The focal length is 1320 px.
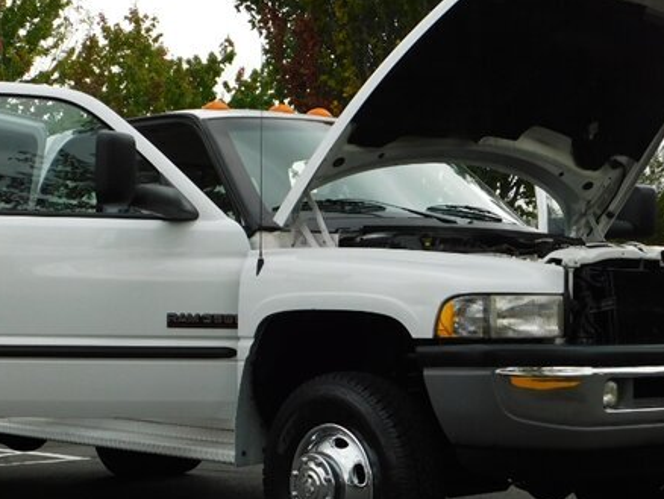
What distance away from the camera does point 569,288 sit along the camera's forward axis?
4775 millimetres

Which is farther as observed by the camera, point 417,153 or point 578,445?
point 417,153

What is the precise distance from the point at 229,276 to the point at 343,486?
108 cm

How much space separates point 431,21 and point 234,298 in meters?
1.41

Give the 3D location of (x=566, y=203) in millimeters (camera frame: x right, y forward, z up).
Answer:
(1186, 6719, 230)

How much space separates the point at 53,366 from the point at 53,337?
0.13m

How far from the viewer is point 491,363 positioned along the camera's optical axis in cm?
468

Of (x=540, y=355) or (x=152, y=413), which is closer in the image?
(x=540, y=355)

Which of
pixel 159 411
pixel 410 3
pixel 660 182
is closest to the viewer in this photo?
pixel 159 411

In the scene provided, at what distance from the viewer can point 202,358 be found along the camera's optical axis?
220 inches

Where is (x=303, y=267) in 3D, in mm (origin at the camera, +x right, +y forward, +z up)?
(-113, 5272, -73)

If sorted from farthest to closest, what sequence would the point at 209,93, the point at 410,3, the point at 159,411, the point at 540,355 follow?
the point at 209,93 → the point at 410,3 → the point at 159,411 → the point at 540,355

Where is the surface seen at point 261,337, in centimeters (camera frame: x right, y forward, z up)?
(-29, 545, -36)

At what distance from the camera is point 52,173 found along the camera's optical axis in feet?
20.2

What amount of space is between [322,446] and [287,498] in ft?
0.91

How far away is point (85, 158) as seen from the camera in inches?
238

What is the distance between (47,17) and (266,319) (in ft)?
50.0

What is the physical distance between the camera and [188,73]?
2323 cm

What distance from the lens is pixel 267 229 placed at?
223 inches

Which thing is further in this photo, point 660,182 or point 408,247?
point 660,182

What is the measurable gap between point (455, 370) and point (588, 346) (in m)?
0.48

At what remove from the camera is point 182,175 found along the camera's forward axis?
5842mm

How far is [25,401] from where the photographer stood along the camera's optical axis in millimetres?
5890
